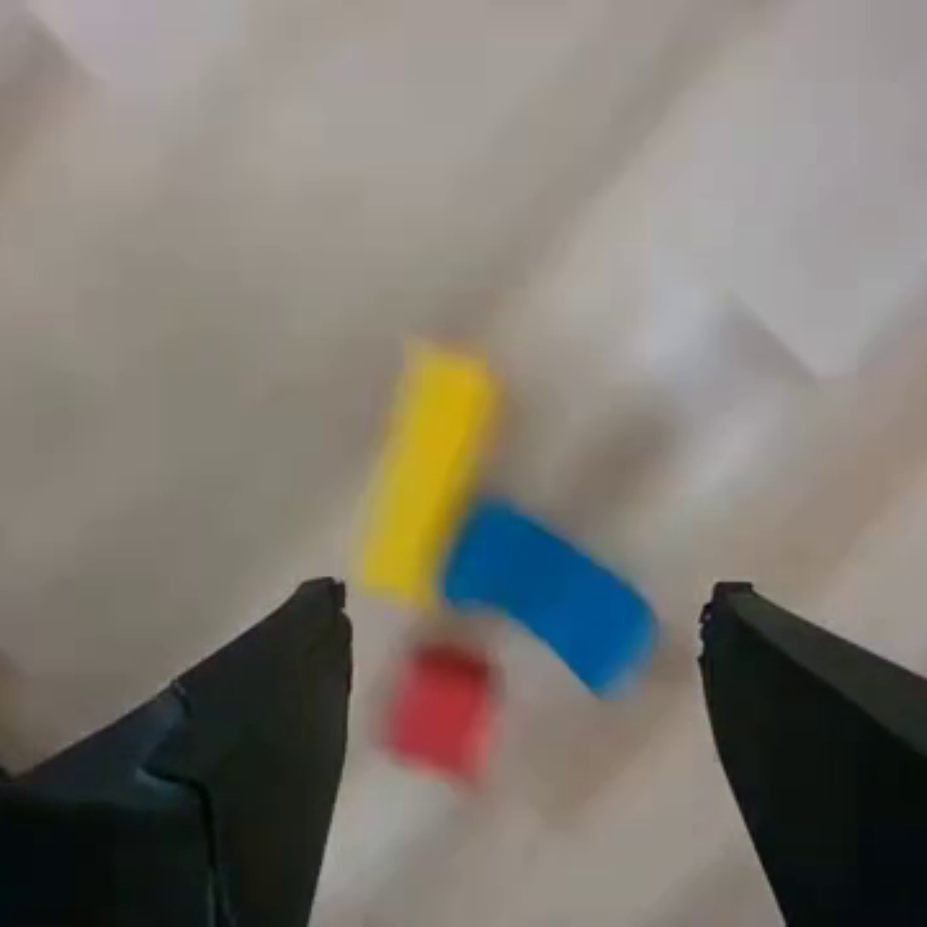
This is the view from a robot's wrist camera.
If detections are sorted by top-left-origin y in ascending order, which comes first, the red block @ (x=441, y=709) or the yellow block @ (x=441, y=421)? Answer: The yellow block.
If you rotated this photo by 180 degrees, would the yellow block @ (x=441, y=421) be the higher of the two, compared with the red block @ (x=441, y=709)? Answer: No.
